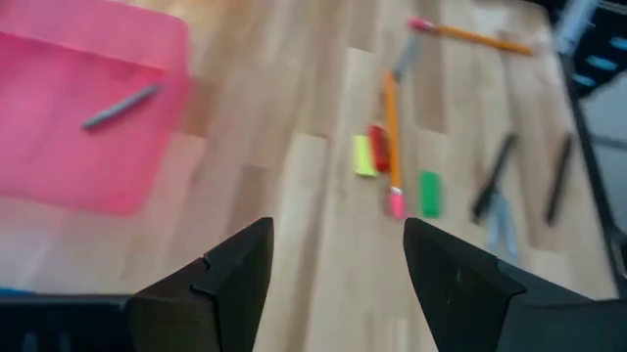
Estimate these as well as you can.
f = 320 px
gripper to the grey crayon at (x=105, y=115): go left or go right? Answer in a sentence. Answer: The lateral correction needed for the grey crayon at (x=105, y=115) is to the left.
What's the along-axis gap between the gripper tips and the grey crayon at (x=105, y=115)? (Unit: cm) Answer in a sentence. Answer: Counting only the direction the gripper points, the grey crayon at (x=105, y=115) is ahead of the jaw tips by 21.1 centimeters.
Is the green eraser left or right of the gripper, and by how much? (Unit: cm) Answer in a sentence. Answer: The sideways correction needed to align the end effector with the green eraser is 11.2 centimeters right.
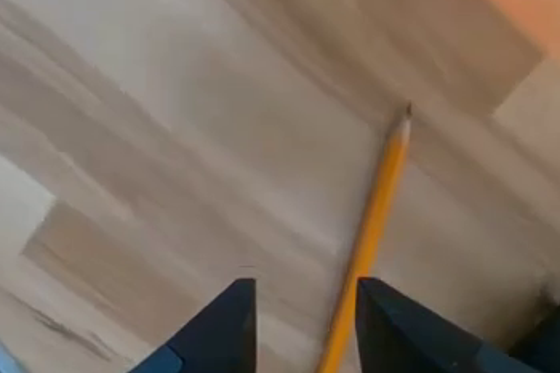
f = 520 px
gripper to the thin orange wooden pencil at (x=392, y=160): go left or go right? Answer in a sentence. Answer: The lateral correction needed for the thin orange wooden pencil at (x=392, y=160) is to the right.
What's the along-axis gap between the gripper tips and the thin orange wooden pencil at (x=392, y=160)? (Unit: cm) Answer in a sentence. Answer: Counting only the direction the gripper points, the thin orange wooden pencil at (x=392, y=160) is ahead of the jaw tips by 9.9 centimeters.
